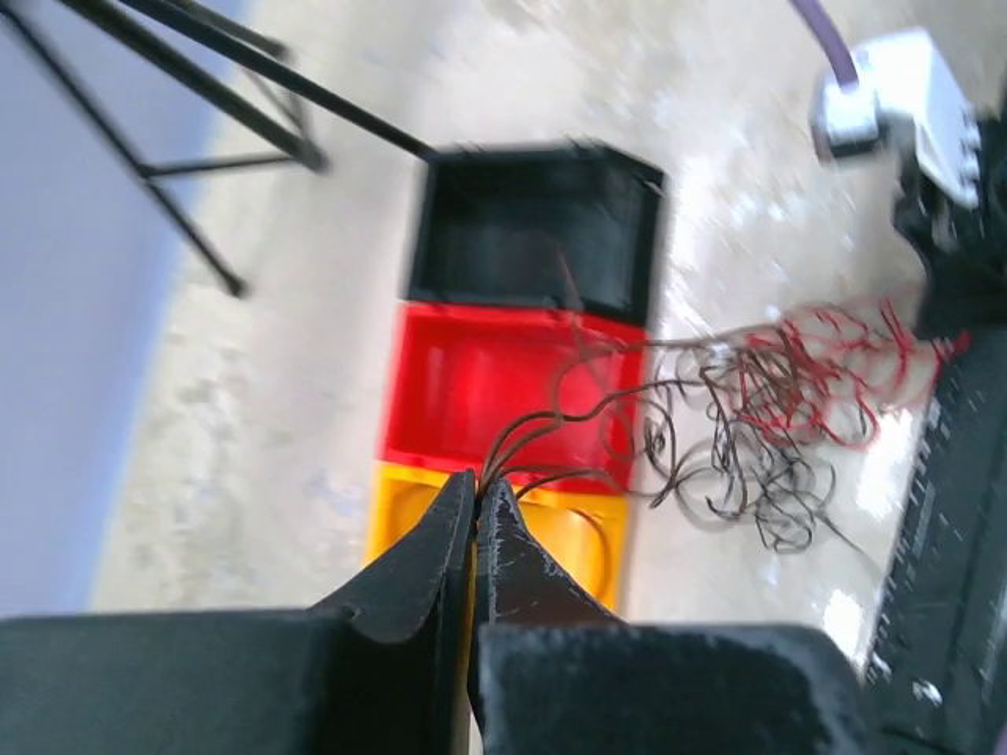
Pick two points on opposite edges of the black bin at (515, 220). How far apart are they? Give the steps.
Physical size ≈ 17.7 cm
Edge pixels: (422, 212), (655, 239)
Size in the image = √((655 - 422)² + (239 - 212)²) = 235 px
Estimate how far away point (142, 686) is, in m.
0.03
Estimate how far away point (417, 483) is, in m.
0.47
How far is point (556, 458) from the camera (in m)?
0.49
